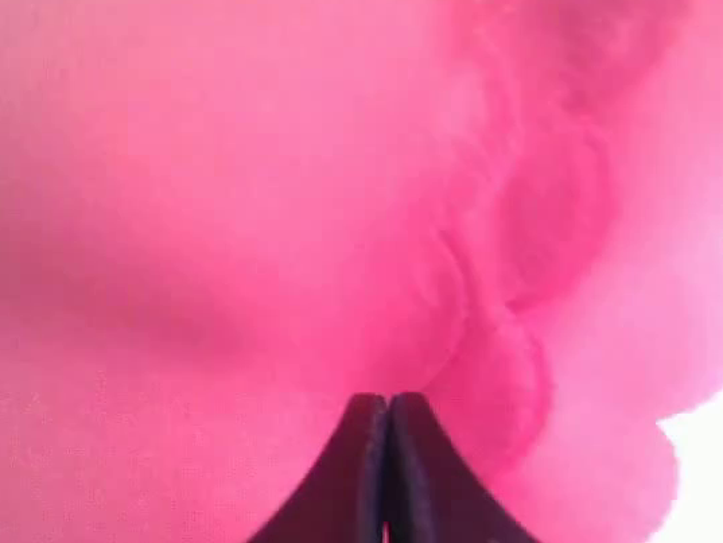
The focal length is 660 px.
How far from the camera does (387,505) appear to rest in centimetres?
9.9

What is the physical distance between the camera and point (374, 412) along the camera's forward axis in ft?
0.349

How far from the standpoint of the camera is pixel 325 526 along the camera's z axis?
7.6cm

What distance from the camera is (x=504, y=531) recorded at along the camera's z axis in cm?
7.5

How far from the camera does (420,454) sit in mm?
93

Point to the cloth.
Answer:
(226, 163)
